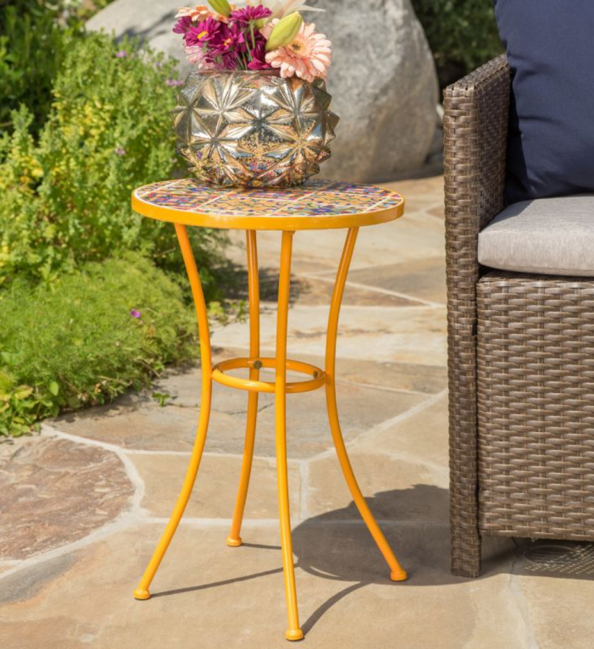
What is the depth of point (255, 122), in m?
3.918
